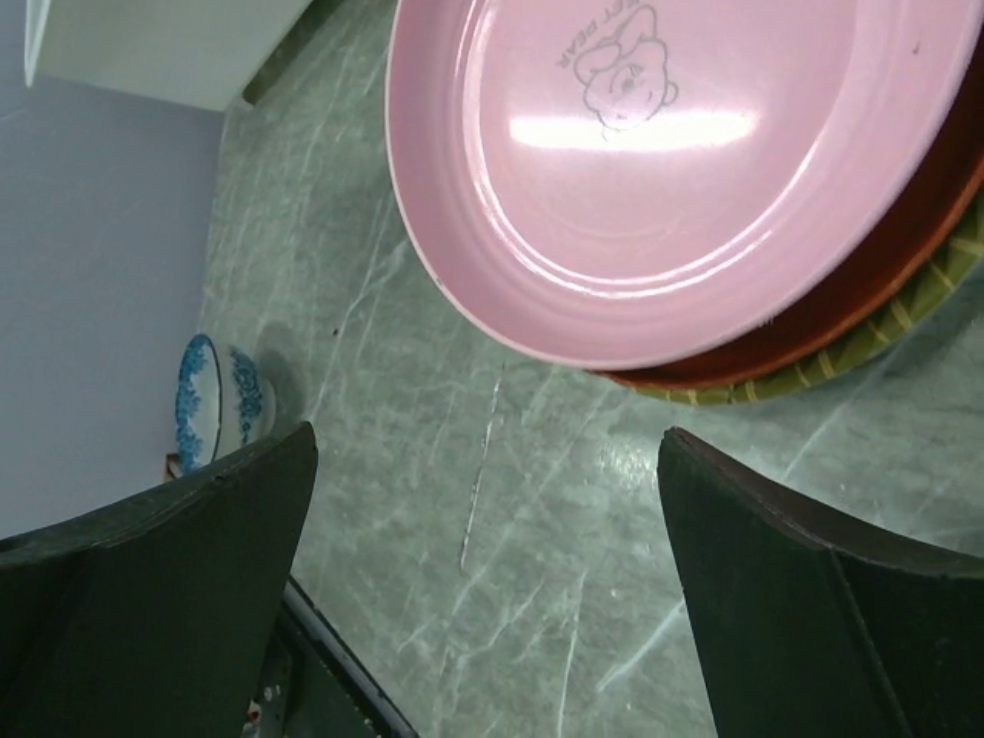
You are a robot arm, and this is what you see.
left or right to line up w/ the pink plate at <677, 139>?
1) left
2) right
2
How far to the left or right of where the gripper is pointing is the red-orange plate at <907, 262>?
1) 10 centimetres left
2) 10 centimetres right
2
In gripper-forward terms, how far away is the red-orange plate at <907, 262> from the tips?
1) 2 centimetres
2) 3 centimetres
2
